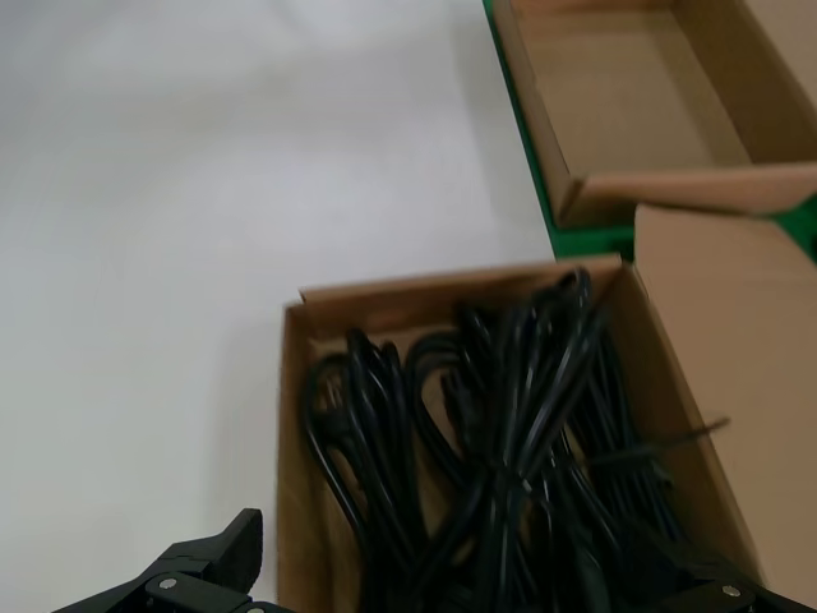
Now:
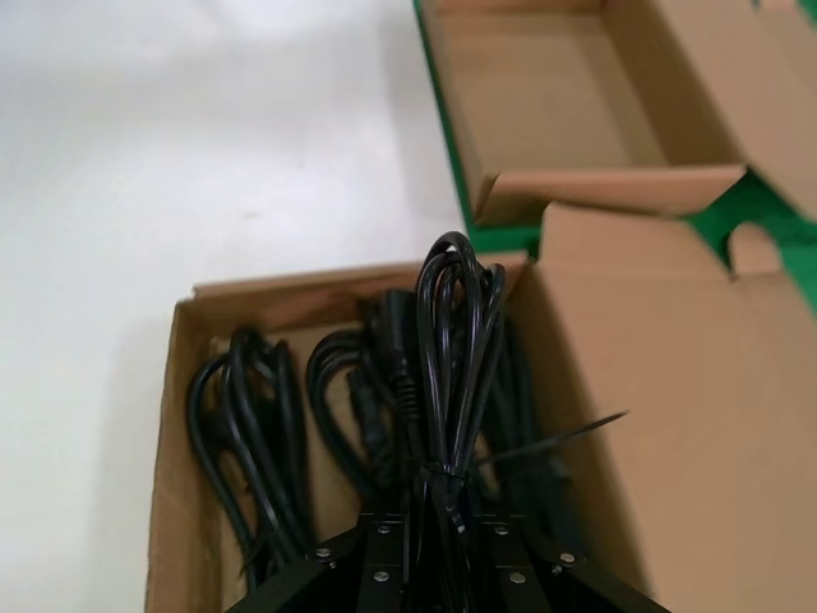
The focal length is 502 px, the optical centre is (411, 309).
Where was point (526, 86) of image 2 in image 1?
[602, 85]
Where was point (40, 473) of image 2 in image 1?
[158, 465]
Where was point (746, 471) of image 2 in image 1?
out of view
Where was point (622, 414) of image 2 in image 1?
[723, 422]
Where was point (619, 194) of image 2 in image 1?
[708, 195]
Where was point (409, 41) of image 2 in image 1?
[482, 43]
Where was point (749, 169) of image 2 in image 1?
out of view
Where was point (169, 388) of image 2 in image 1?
[285, 389]
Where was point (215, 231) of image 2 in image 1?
[305, 235]
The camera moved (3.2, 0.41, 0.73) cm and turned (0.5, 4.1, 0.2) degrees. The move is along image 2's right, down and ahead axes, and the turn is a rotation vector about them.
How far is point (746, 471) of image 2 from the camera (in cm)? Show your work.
Match in image 1: out of view, so can't triangulate
Estimated depth ≈ 24.7 cm
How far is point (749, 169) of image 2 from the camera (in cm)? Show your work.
Match in image 1: out of view, so can't triangulate
Estimated depth ≈ 34.3 cm
